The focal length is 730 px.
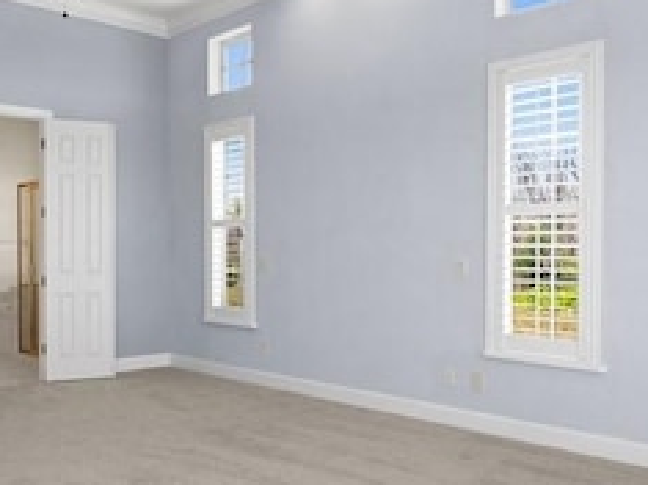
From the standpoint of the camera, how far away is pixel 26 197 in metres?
9.31

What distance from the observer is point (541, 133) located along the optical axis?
15.1ft

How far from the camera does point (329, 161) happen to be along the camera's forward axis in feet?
19.3

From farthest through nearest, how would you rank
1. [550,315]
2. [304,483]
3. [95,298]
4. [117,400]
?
[95,298] → [117,400] → [550,315] → [304,483]

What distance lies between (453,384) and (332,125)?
2238 mm

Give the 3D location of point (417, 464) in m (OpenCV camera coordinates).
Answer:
(0.51, 1.25, 4.12)

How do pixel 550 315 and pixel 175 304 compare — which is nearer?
pixel 550 315

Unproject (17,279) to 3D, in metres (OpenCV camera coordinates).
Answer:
(-4.15, 0.51, 9.55)

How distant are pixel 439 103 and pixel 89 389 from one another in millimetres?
3737

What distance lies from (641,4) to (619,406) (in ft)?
7.38

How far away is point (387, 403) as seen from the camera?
5.41m

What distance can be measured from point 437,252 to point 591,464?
1.69 metres

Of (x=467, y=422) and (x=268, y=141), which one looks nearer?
(x=467, y=422)

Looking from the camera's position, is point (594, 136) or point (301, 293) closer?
point (594, 136)

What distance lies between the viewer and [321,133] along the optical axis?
19.5ft

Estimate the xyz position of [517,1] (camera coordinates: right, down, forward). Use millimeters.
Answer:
(1235, -1566, 4842)

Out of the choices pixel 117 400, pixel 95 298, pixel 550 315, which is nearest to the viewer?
pixel 550 315

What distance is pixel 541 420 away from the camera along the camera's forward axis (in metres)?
4.55

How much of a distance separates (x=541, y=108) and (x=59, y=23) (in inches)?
176

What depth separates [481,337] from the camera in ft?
15.9

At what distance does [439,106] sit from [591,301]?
1696 millimetres

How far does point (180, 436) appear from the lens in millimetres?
4638

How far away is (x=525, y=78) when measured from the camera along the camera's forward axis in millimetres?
4654
